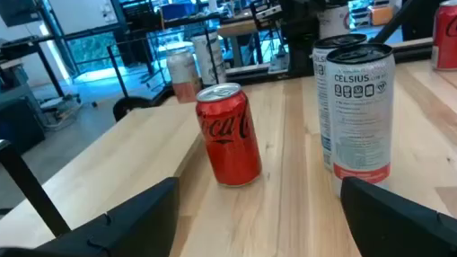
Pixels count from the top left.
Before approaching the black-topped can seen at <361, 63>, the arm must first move 9.5 centimeters to the right and 3.3 centimeters up.
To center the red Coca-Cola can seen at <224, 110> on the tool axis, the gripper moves 2.1 centimeters to the left and 2.8 centimeters down.
